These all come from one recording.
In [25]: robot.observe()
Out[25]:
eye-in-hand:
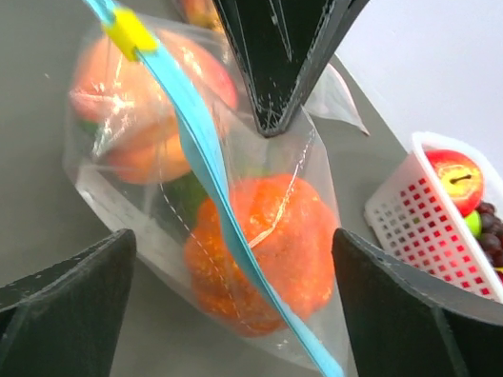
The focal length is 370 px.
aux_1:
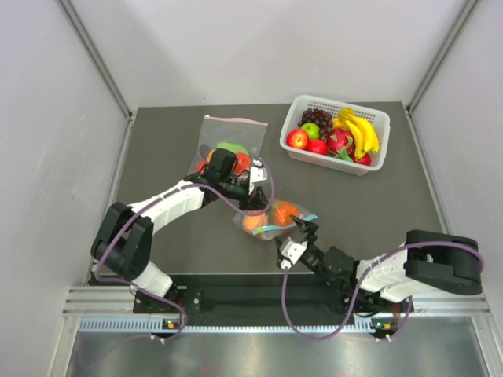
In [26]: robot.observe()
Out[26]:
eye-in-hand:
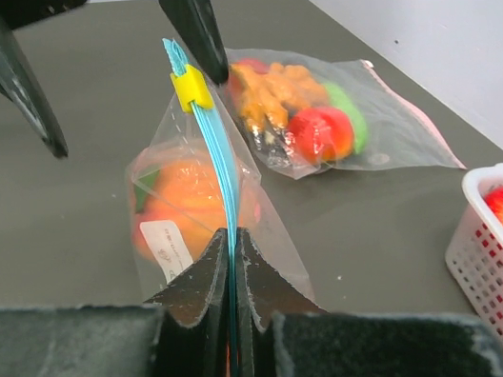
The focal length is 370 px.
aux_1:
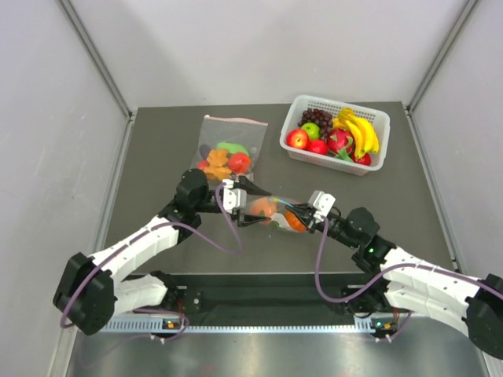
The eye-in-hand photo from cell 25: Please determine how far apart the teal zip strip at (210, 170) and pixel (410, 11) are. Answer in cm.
Approximately 63.4 cm.
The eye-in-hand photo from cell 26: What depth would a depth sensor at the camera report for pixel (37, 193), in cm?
Approximately 35.7 cm.
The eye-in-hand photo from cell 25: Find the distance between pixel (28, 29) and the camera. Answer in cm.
Approximately 27.8 cm.
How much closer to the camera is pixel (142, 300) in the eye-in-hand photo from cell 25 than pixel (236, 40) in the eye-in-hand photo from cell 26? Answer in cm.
40.3 cm.
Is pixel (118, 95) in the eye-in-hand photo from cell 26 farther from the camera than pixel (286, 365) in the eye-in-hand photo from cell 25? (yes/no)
Yes.
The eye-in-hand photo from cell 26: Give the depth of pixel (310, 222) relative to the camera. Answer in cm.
Approximately 40.7 cm.
